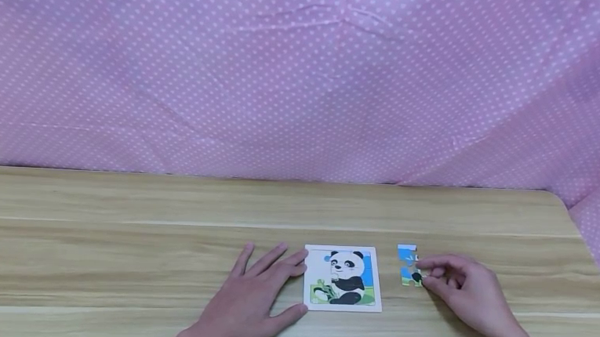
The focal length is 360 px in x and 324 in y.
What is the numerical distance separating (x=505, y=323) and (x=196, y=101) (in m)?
0.50

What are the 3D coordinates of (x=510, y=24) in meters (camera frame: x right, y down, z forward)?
(0.232, -0.175, 0.404)

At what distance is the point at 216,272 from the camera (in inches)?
20.30

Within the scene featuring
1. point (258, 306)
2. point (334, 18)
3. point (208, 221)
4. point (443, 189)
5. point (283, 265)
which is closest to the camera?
point (334, 18)

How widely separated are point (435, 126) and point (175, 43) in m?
0.37

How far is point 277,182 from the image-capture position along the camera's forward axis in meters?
0.64

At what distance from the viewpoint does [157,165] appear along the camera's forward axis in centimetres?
61.8

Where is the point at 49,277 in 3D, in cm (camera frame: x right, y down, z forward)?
(-33.2, 16.3, 49.2)

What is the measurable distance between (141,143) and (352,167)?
13.20 inches

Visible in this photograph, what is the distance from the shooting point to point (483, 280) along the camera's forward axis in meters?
0.44

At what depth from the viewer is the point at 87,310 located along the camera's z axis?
1.529ft

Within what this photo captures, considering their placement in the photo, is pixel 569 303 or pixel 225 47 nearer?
pixel 225 47

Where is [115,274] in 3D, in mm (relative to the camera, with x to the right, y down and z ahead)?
(-254, 163, 504)

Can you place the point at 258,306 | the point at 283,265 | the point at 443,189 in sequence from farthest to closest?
the point at 443,189
the point at 283,265
the point at 258,306

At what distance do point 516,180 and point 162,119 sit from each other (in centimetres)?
60.1

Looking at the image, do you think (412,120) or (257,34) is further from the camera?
(412,120)

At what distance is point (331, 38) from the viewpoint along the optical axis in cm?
40.8

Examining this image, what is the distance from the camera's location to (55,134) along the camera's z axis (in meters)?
0.58

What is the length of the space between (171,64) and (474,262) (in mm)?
487

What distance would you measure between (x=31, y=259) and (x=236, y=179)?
311 millimetres

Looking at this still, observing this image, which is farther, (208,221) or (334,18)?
(208,221)

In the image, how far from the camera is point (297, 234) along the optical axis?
0.55 metres

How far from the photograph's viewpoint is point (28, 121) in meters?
0.56
